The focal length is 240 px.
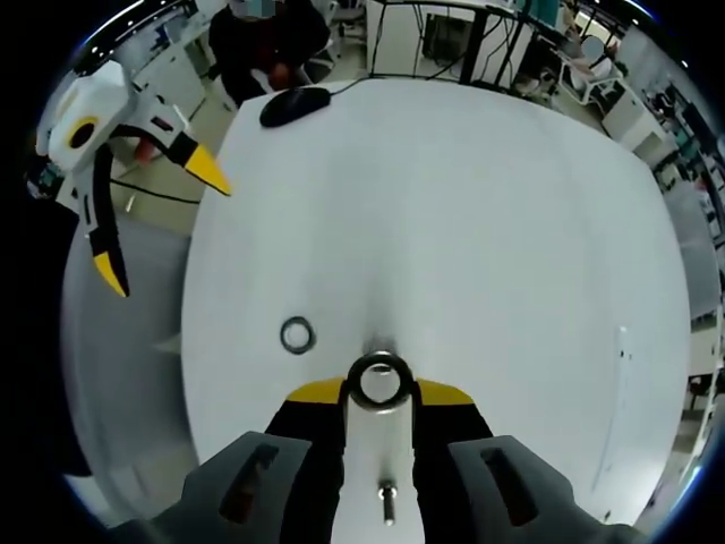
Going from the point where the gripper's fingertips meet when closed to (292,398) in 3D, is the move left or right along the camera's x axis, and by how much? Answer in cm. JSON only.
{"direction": "left", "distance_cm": 3.4}

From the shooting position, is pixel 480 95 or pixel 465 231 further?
pixel 480 95

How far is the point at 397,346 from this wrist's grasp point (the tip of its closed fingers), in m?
0.080

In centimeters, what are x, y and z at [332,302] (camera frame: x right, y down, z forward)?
(-3.5, 2.2, 21.4)

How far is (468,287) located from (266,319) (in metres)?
0.194

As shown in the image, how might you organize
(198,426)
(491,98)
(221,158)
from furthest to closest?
(491,98)
(221,158)
(198,426)

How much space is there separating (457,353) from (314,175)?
0.780 ft

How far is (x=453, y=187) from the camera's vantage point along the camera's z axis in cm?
24.3

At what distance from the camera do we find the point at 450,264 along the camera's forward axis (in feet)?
0.725

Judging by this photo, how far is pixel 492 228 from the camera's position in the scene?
230 millimetres

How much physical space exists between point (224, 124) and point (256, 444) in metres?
1.947

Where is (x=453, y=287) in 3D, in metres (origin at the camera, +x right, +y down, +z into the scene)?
(0.077, 0.009, 0.215)

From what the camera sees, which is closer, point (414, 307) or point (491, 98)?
point (414, 307)

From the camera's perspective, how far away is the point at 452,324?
0.678 ft

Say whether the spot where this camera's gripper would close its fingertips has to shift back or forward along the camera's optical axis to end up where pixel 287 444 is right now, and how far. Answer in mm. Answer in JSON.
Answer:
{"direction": "back", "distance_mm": 74}

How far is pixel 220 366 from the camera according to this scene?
19.9 centimetres

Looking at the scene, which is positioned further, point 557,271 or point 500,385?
point 557,271

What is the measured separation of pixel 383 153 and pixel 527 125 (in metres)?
0.271

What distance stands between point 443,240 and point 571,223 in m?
0.200

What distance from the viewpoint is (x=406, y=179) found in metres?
0.246

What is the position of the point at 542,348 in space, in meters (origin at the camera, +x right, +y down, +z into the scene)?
(0.178, 0.074, 0.196)

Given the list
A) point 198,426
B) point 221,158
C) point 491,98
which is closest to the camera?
point 198,426

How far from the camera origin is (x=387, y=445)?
179mm

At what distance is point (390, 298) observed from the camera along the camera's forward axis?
0.703ft

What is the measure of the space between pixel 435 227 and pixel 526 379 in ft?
0.598

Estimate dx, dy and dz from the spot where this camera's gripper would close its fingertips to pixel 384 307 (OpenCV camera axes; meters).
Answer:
(0.008, -0.035, 0.087)

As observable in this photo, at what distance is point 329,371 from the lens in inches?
7.82
